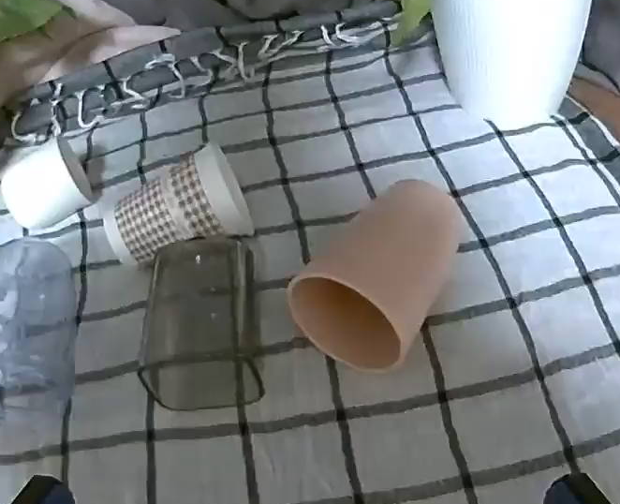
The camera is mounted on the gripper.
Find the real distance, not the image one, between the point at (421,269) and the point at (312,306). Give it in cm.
7.0 cm
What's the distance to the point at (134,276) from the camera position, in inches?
16.5 in
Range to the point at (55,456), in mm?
325 mm
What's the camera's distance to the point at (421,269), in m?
0.312 m
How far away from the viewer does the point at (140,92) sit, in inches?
22.9 in
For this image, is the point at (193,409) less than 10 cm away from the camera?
No
